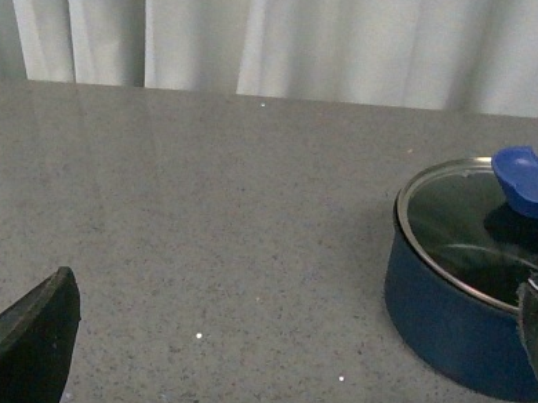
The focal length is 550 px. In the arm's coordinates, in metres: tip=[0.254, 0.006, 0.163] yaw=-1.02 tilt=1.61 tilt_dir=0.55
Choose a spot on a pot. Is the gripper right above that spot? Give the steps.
Pot: at (465, 319)
Spot straight below the gripper: below the image
Gap right in the image ≈ 0.130 m
Gap up in the image ≈ 0.171 m
Image right, in the arm's axes = (cos(yaw), sin(yaw)) = (cos(-1.02), sin(-1.02)) = (0.523, -0.852)
Image up, in the arm's axes = (-sin(yaw), cos(yaw)) = (0.852, 0.523)
Move = gap right × image right + gap up × image up = 0.130 × (0.523, -0.852) + 0.171 × (0.852, 0.523) = (0.214, -0.021) m
New position = tip + move = (0.254, 0.006) + (0.214, -0.021) = (0.468, -0.015) m
Length of the move = √(0.214² + (-0.021)²) = 0.215 m
Lined up (within 0.02 m)? 0.215 ≥ 0.02, so no
